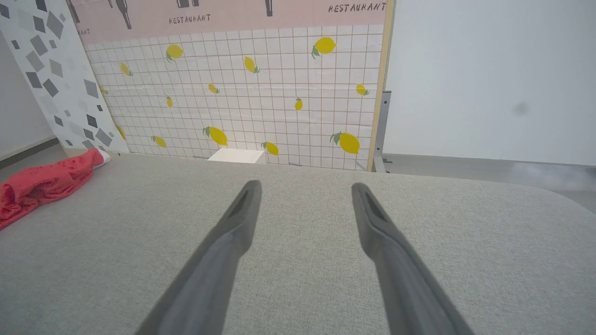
Prompt: Tell me how far into the scene the spot at (x=116, y=163) sits, measured from the camera.
Response: The spot at (x=116, y=163) sits about 523 mm away.

Prompt: For this image, determine the depth of the pink strip at (x=279, y=14).
Response: That's 764 mm.

Prompt: I'm wondering how far the spot at (x=132, y=45) is from the pink strip at (x=279, y=14).
Response: Roughly 643 mm in a straight line.

Prompt: How much distance separates the camera from the spot at (x=132, y=45)?
Response: Depth: 925 mm.

Prompt: Is the spot at (x=113, y=133) further away from the camera than the spot at (x=387, y=50)? True or false?
Response: True.

Prompt: How do the spot at (x=77, y=298) and the spot at (x=104, y=88) compare, which is closer to the camera?
Response: The spot at (x=77, y=298) is nearer the lens.

Prompt: How far would I have to move to get from the spot at (x=77, y=298) to the spot at (x=387, y=50) in a straight line?
Response: Close to 908 mm.

Prompt: In this photo, does the spot at (x=159, y=130) lie less than 3000 mm from the point the shot was taken from? True or false?
Response: True.

